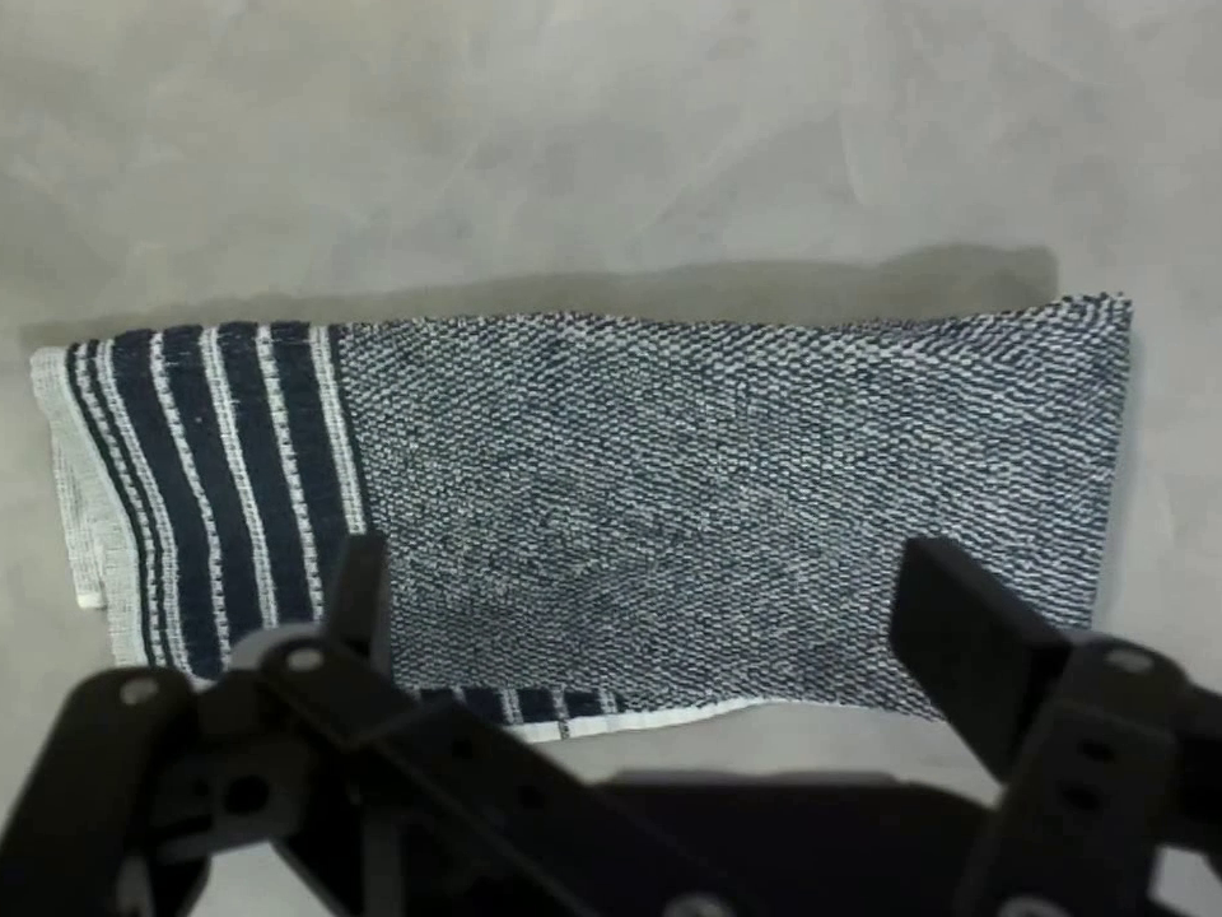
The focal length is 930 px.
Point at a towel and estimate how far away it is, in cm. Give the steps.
Pixel: (644, 488)
Opposite edges: (67, 542), (1107, 507)
Apparent size = √((1107 − 67)² + (542 − 507)²) = 1041 px
Real size ≈ 39.2 cm
Depth = focal length × real size ÷ apparent size = 930 × 39.2 ÷ 1041 = 35.0 cm
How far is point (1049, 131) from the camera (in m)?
0.316
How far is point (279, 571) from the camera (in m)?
0.352
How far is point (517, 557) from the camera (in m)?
0.344
